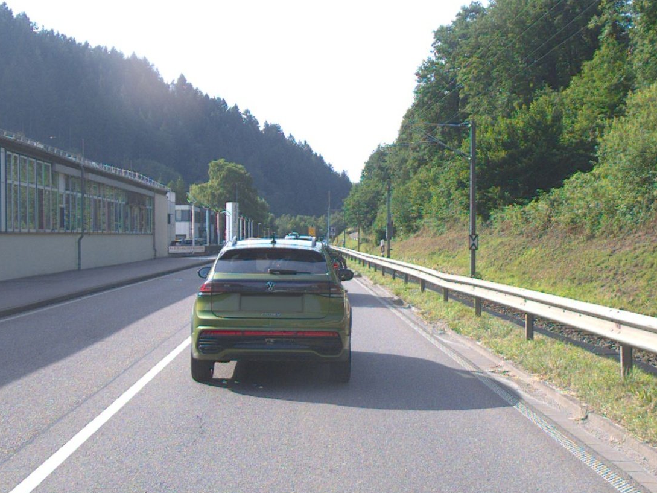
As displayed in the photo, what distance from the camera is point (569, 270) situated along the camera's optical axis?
136 feet

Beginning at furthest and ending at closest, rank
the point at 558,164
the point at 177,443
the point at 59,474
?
1. the point at 558,164
2. the point at 177,443
3. the point at 59,474

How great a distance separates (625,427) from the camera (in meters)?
7.73

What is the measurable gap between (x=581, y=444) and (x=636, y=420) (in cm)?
61

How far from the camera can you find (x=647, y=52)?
61672 mm

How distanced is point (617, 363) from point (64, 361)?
6575 millimetres

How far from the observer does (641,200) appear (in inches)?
1594

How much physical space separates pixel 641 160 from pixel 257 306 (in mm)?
34232

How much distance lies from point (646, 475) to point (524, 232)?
55.9 metres

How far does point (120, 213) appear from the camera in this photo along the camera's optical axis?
48679 millimetres

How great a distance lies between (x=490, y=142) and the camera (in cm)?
7353

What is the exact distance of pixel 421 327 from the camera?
1750cm

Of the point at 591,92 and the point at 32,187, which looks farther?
the point at 591,92

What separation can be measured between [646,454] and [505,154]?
6665 cm

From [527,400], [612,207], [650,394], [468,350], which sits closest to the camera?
[650,394]

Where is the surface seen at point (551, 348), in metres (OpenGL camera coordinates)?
(2.74, -1.19, -11.99)

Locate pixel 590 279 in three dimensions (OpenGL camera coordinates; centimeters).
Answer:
(1012, -122, -3764)

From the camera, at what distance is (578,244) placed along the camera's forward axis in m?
47.6

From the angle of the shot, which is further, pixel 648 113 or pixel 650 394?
pixel 648 113

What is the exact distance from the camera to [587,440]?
7.64 meters

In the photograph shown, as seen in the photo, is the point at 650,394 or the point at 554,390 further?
the point at 554,390

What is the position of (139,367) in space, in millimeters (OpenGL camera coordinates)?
(-2250, -1376, -11580)

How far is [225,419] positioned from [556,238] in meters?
47.7
